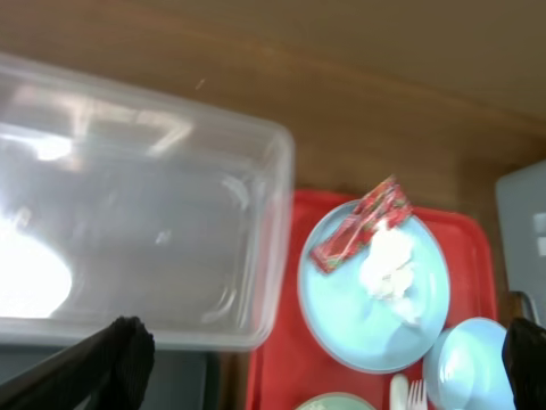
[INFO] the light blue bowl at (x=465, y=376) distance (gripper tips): 39.8 cm
